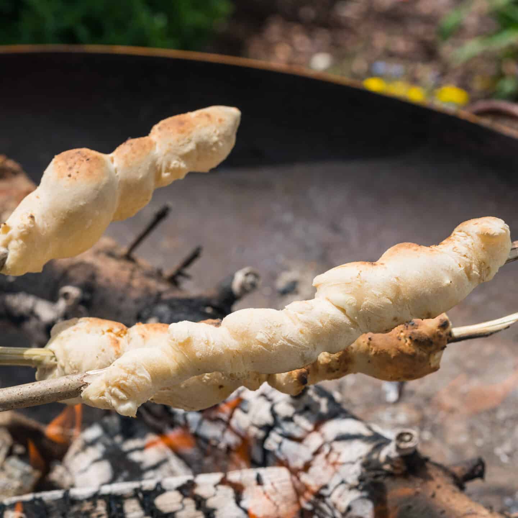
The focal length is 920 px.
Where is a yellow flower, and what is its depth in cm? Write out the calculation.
Location: (452, 95)
Edges: (435, 92), (468, 98)
Size in pixels = √((468 − 435)² + (98 − 92)²) = 34 px
Actual size ≈ 4.6 cm
Distance = focal length × actual size / size in pixels = 920 × 4.6 / 34 = 124.5 cm
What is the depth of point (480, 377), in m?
0.701
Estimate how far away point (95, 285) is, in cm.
64.6
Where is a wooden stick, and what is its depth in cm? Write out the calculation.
Location: (148, 230)
Edges: (125, 257), (169, 204)
Size in pixels = √((169 − 125)² + (257 − 204)²) = 69 px
Actual size ≈ 5.0 cm
Distance = focal length × actual size / size in pixels = 920 × 5.0 / 69 = 66.7 cm
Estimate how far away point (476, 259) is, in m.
0.447
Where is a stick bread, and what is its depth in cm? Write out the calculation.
Location: (309, 319)
Edges: (82, 397), (508, 248)
Size in pixels = √((508 − 82)² + (397 − 248)²) = 451 px
Actual size ≈ 21.6 cm
Distance = focal length × actual size / size in pixels = 920 × 21.6 / 451 = 44.1 cm
